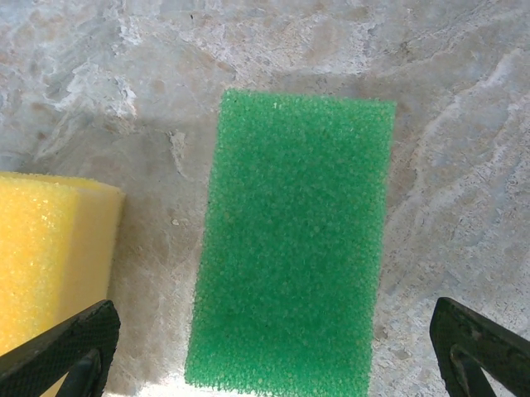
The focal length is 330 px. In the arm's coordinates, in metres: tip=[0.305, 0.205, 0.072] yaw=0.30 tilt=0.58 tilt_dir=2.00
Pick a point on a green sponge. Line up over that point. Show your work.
Green sponge: at (252, 314)
Spot straight below the gripper: (280, 300)
Gap right in the picture ≈ -0.011 m
Gap up in the picture ≈ -0.005 m
Picture right, in the arm's axes = (cos(yaw), sin(yaw)) = (cos(0.30), sin(0.30)) = (0.955, 0.296)
Picture up, in the arm's axes = (-sin(yaw), cos(yaw)) = (-0.296, 0.955)
Move = gap right × picture right + gap up × picture up = -0.011 × (0.955, 0.296) + (-0.005) × (-0.296, 0.955) = (-0.009, -0.008) m
Goal = tip + move = (0.305, 0.205) + (-0.009, -0.008) = (0.296, 0.197) m
Distance to move = √((-0.009)² + (-0.008)²) = 0.012 m
Lined up to begin with (within 0.02 m)? 0.012 < 0.02, so yes
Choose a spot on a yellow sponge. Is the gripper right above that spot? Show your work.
Yellow sponge: at (60, 221)
Spot straight below the gripper: (280, 300)
Gap right in the picture ≈ -0.072 m
Gap up in the picture ≈ 0.028 m
Picture right, in the arm's axes = (cos(yaw), sin(yaw)) = (cos(0.30), sin(0.30)) = (0.955, 0.296)
Picture up, in the arm's axes = (-sin(yaw), cos(yaw)) = (-0.296, 0.955)
Move = gap right × picture right + gap up × picture up = -0.072 × (0.955, 0.296) + 0.028 × (-0.296, 0.955) = (-0.077, 0.005) m
Goal = tip + move = (0.305, 0.205) + (-0.077, 0.005) = (0.228, 0.210) m
Distance to move = √((-0.077)² + 0.005²) = 0.077 m
Lined up (within 0.02 m)? 0.077 ≥ 0.02, so no
